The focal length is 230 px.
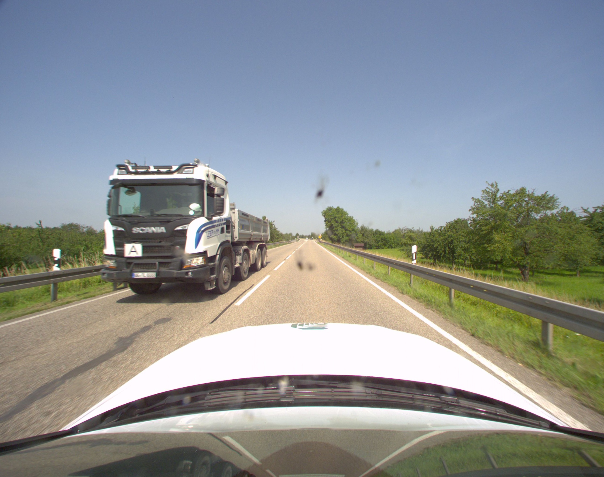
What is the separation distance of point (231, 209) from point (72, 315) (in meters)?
4.01

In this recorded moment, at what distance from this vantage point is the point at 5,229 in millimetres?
8618

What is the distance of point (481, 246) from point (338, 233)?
102 feet

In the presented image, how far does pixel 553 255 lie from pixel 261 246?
30.8m

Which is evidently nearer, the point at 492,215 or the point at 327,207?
the point at 492,215

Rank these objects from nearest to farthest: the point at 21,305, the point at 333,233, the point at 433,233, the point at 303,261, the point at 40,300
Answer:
1. the point at 21,305
2. the point at 40,300
3. the point at 303,261
4. the point at 433,233
5. the point at 333,233

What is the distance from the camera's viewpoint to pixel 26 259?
19.4 metres

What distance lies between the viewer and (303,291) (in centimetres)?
646

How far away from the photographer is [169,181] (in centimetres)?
632

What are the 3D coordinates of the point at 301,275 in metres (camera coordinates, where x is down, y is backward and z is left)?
(1.54, -9.10, 0.19)

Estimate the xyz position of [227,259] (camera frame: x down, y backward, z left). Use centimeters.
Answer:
(65, -665, 233)

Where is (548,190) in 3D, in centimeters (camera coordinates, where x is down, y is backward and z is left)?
(-435, -2148, -2298)

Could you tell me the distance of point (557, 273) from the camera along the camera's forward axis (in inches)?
1253

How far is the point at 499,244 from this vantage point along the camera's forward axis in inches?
835

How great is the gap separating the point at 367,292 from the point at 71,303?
7523 mm

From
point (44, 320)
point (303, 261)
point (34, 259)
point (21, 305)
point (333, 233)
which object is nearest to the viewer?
point (44, 320)

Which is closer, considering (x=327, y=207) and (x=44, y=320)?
(x=44, y=320)

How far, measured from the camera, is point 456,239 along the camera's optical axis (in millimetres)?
31990

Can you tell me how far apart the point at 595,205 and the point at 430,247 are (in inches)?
1201

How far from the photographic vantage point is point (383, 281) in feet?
25.8

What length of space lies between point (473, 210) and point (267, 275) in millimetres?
25191

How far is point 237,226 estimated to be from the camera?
25.6 ft

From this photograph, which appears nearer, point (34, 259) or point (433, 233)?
point (34, 259)
